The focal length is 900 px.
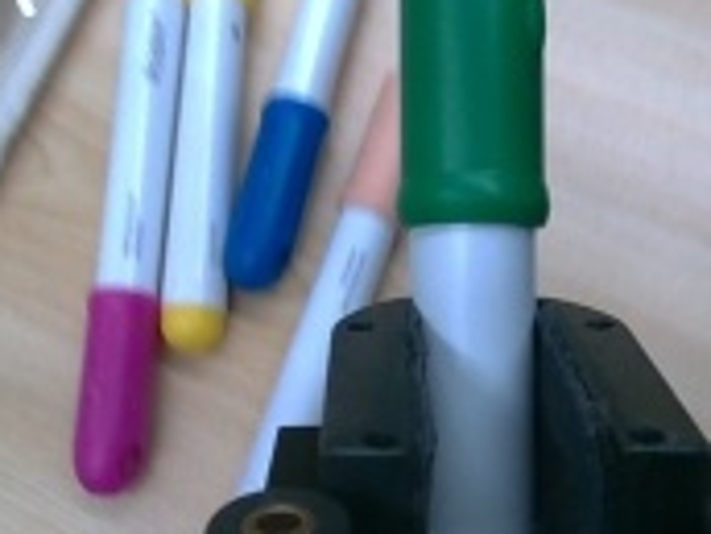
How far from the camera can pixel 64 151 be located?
238 millimetres

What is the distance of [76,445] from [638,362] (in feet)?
0.490

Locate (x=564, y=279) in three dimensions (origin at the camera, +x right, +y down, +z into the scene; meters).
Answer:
(0.051, 0.003, 0.219)

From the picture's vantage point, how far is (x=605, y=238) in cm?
22.1

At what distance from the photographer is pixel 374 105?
0.233 m

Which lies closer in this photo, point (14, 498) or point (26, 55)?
point (14, 498)

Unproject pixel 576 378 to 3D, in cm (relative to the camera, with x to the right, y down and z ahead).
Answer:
(2.2, 1.1, 8.8)

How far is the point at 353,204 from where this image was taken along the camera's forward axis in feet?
0.700

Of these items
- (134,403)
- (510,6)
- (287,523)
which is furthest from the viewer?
(134,403)

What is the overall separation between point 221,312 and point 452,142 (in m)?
0.120

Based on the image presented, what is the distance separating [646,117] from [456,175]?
0.143 metres

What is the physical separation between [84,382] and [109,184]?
1.92 inches

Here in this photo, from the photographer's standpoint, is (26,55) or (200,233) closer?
(200,233)

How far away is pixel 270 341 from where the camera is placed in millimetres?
221

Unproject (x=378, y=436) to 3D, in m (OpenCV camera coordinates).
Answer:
(0.002, 0.015, 0.078)

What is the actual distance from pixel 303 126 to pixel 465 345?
12.9cm

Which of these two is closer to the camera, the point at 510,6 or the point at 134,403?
the point at 510,6

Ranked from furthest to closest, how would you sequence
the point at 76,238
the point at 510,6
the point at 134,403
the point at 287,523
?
the point at 76,238 → the point at 134,403 → the point at 510,6 → the point at 287,523

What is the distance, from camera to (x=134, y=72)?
0.744 ft

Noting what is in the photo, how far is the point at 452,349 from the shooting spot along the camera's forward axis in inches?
4.00

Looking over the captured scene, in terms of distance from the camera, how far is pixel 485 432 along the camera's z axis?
3.86 inches

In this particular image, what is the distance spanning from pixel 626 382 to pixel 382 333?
3.0cm

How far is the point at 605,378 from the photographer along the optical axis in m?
0.086
